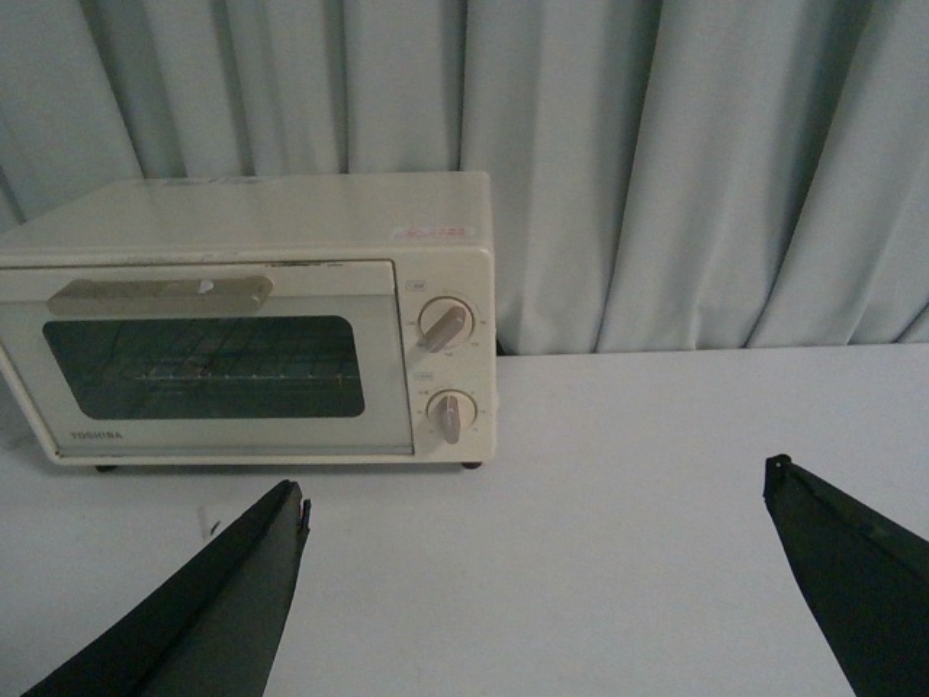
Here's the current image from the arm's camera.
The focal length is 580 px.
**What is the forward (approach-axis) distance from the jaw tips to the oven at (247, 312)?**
24.3 centimeters

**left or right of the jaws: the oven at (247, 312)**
Left

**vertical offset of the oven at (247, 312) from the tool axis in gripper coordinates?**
Down 8.5 centimeters

